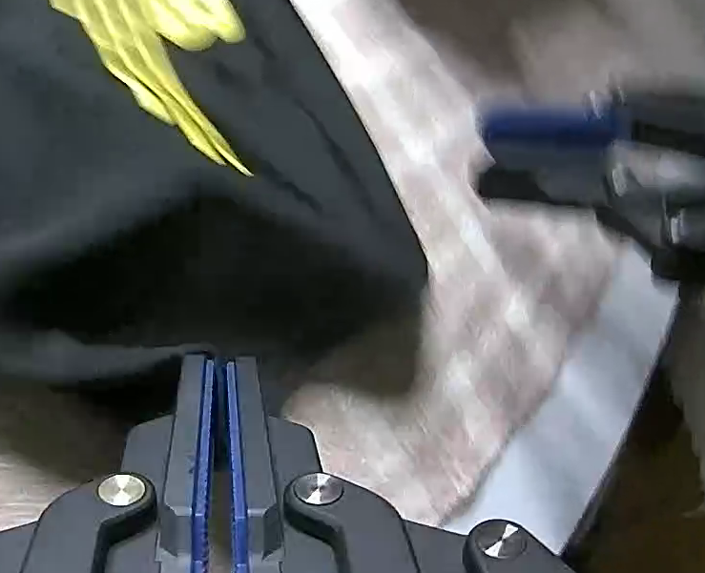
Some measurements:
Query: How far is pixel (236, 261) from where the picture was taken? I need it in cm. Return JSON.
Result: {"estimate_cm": 15.8}
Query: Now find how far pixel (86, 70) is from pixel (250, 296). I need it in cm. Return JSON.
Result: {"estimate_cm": 8.0}
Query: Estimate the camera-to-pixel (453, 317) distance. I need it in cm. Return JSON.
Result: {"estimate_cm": 22.5}
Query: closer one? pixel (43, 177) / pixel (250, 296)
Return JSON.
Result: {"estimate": "pixel (43, 177)"}
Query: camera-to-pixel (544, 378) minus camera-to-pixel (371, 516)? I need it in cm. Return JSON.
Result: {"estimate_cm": 17.6}
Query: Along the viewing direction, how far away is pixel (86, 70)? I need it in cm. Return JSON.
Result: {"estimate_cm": 14.5}
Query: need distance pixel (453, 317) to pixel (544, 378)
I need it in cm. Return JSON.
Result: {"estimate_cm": 6.1}
